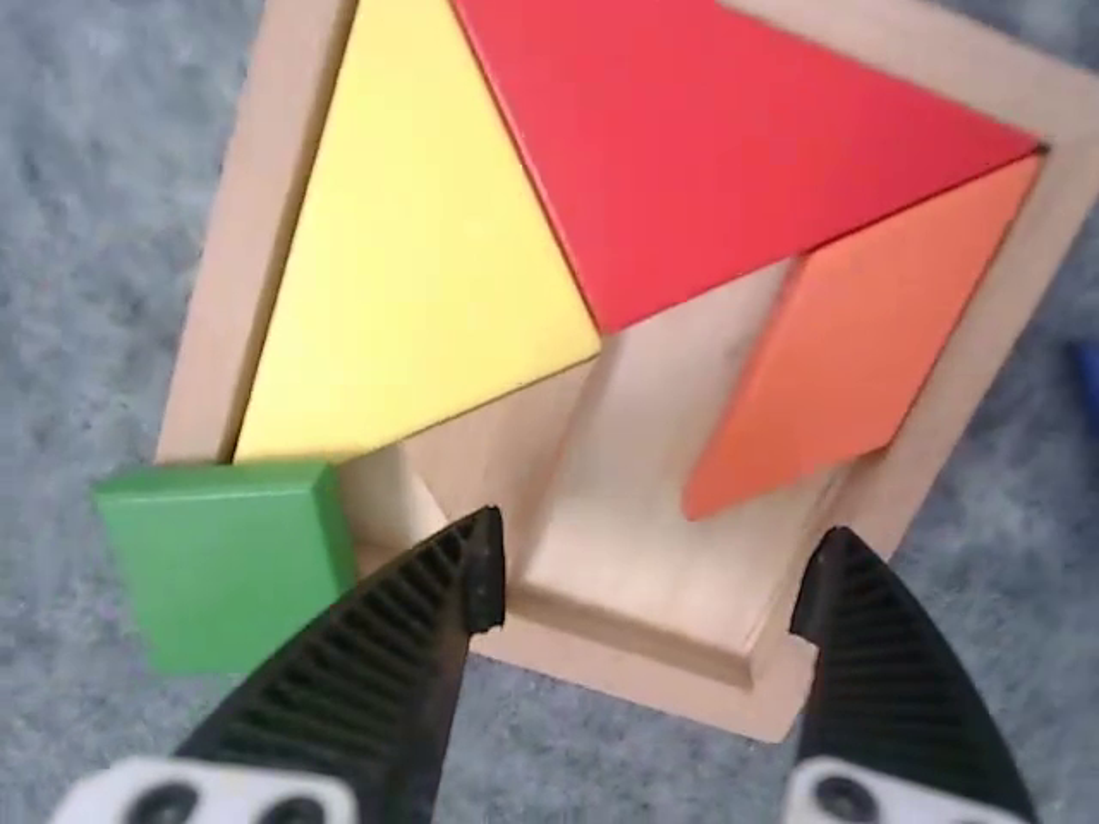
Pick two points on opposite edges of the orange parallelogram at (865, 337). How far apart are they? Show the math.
Real span: about 2.7 cm
Edge pixels: (781, 291), (930, 373)
Span in the image = sqrt((930 - 781)^2 + (373 - 291)^2) = 170 px
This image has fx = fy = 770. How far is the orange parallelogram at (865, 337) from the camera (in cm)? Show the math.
Distance = focal length * real span / span in the image = 770 * 2.7 / 170 = 12.2 cm
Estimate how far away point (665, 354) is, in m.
0.127
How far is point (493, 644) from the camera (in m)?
0.138
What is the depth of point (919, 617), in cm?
9.9
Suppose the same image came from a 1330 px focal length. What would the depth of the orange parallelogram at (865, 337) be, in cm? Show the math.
Distance = focal length * real span / span in the image = 1330 * 2.7 / 170 = 21.1 cm
